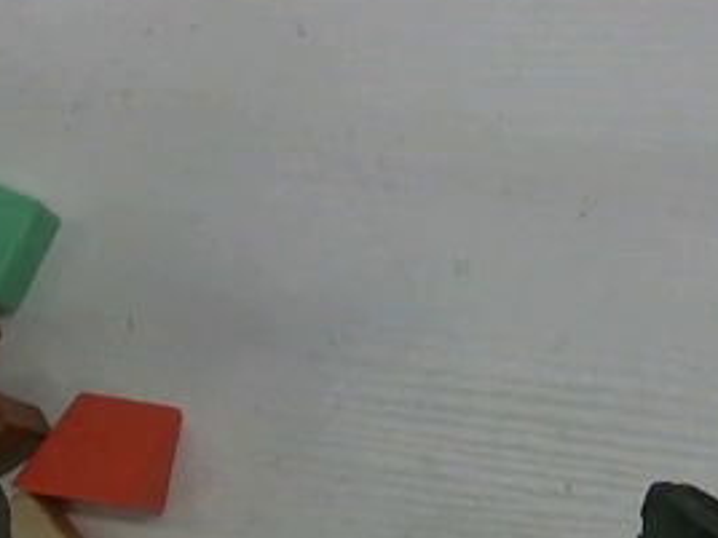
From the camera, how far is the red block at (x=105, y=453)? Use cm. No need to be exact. 25 centimeters or so.
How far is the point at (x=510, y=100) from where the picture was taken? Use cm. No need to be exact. Close to 27 centimeters.
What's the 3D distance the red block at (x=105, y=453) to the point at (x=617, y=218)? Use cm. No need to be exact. 14 centimeters
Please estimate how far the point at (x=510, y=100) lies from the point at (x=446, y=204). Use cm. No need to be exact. My estimate is 3 centimeters.
